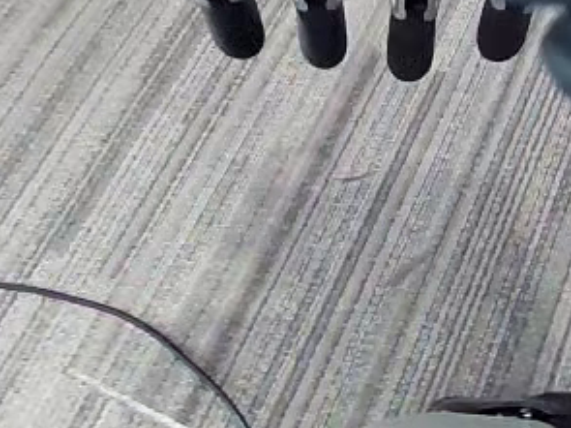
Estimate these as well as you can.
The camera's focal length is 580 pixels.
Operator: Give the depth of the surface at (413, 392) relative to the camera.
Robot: around 19.5 inches
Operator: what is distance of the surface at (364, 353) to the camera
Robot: around 20.2 inches
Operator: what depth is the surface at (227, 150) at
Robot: around 23.5 inches
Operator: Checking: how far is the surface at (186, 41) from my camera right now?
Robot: around 25.3 inches
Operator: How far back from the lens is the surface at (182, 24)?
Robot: around 25.7 inches
